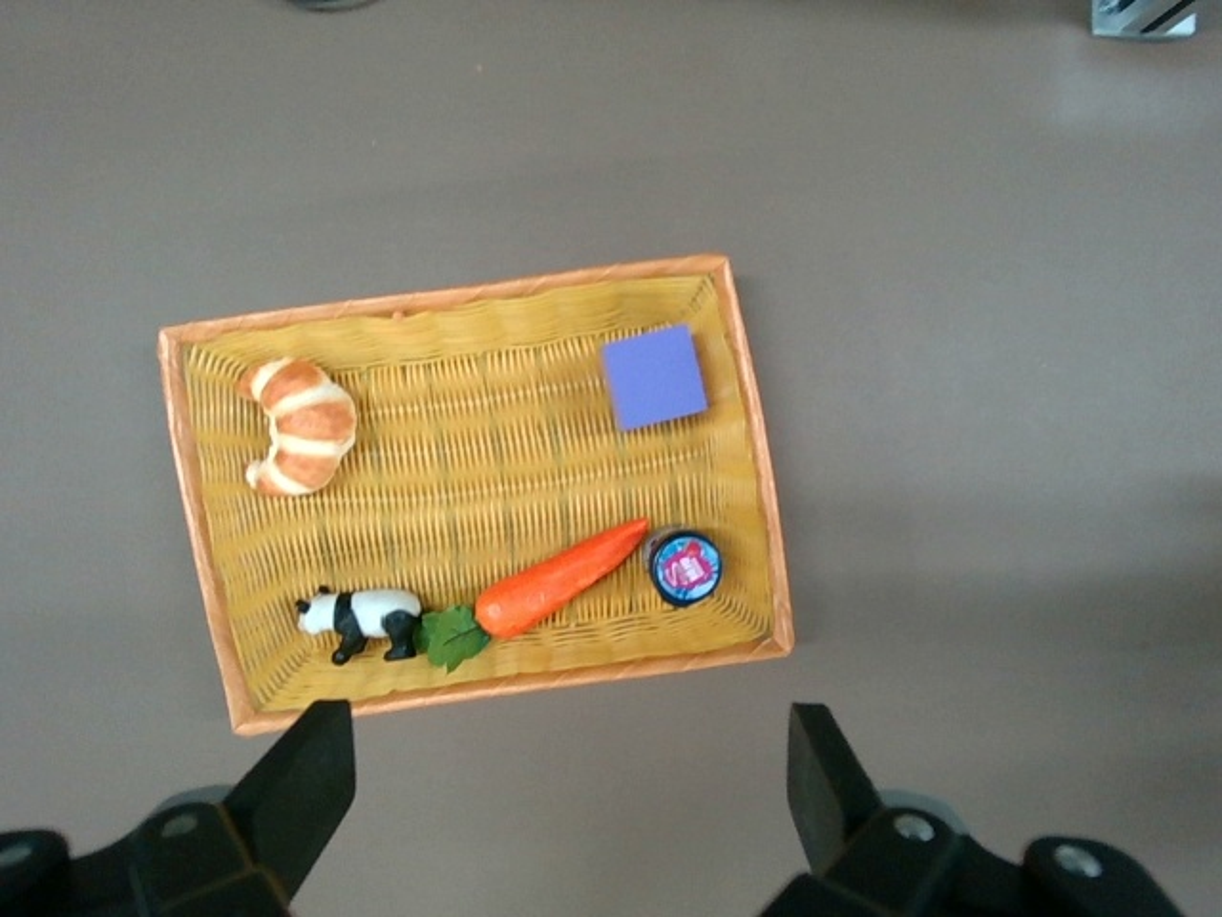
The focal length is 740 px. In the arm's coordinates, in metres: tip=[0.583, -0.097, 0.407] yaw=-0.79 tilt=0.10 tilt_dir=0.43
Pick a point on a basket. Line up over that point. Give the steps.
Basket: at (489, 459)
Going straight down, the gripper lands at: (586, 557)
Gap right in the image ≈ -0.072 m
Gap up in the image ≈ 0.073 m
Image right, in the arm's axes = (cos(yaw), sin(yaw)) = (cos(-0.79), sin(-0.79)) = (0.704, -0.710)
Image up, in the arm's axes = (-sin(yaw), cos(yaw)) = (0.710, 0.704)
Move = gap right × image right + gap up × image up = -0.072 × (0.704, -0.710) + 0.073 × (0.710, 0.704) = (0.001, 0.103) m
Target = tip + move = (0.583, -0.097) + (0.001, 0.103) = (0.584, 0.006) m
Distance to move = √(0.001² + 0.103²) = 0.103 m
Lined up before the move (within 0.02 m)? 0.103 ≥ 0.02, so no
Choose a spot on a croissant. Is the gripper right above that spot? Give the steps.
Croissant: at (312, 411)
Going straight down, the gripper lands at: (586, 557)
Gap right in the image ≈ -0.188 m
Gap up in the image ≈ 0.107 m
Image right, in the arm's axes = (cos(yaw), sin(yaw)) = (cos(-0.79), sin(-0.79)) = (0.704, -0.710)
Image up, in the arm's axes = (-sin(yaw), cos(yaw)) = (0.710, 0.704)
Move = gap right × image right + gap up × image up = -0.188 × (0.704, -0.710) + 0.107 × (0.710, 0.704) = (-0.056, 0.209) m
Target = tip + move = (0.583, -0.097) + (-0.056, 0.209) = (0.527, 0.112) m
Distance to move = √((-0.056)² + 0.209²) = 0.216 m
Lined up (within 0.02 m)? 0.216 ≥ 0.02, so no
